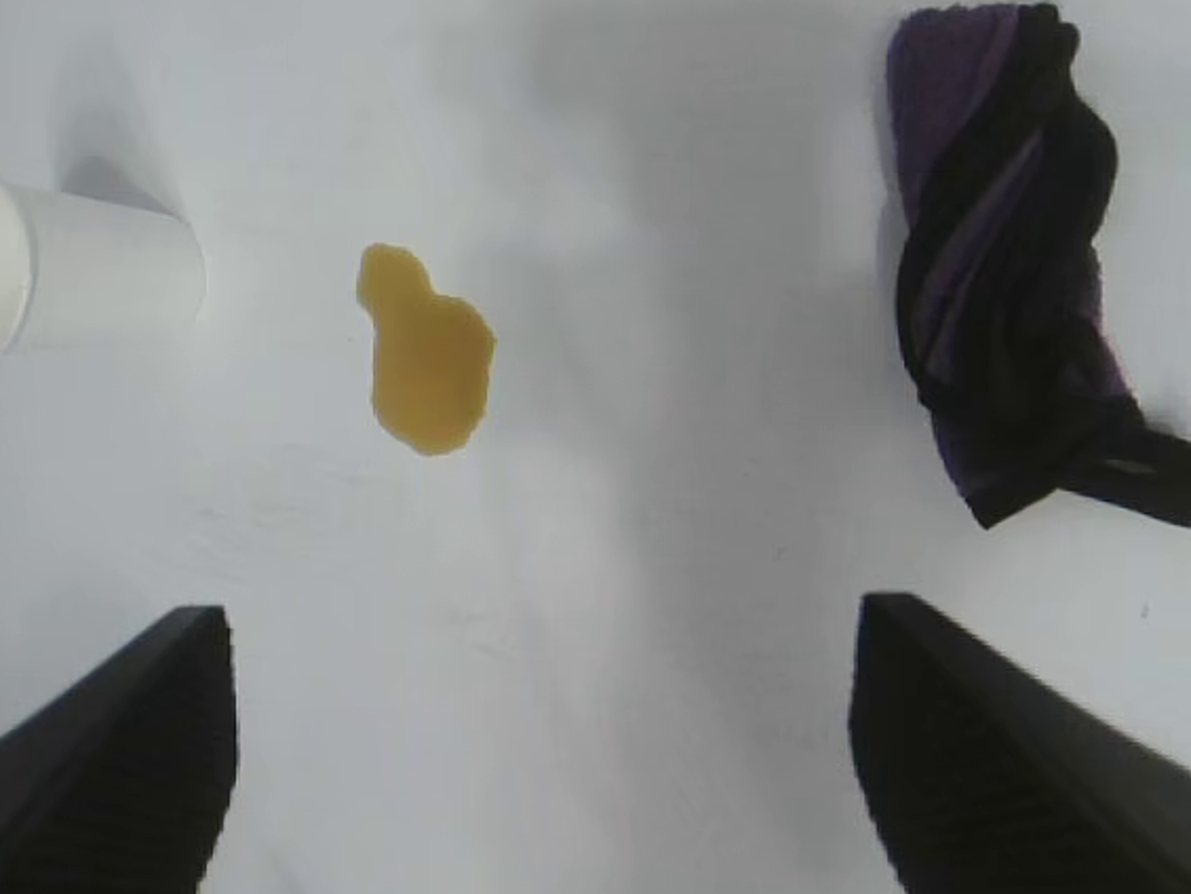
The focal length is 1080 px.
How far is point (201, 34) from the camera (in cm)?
43.5
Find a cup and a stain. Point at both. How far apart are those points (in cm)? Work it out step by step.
Cup: pixel (36, 268), depth ≈ 36.7 cm
Stain: pixel (435, 342), depth ≈ 36.9 cm
Offset in the image plane ≈ 13.6 cm
Depth offset = 36.9 − 36.7 = 0.2 cm
Straight-line distance = √(offset in the image plane² + depth offset²) = √(13.6² + 0.2²) = 13.6 cm
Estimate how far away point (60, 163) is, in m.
0.49
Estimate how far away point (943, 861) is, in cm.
10.0
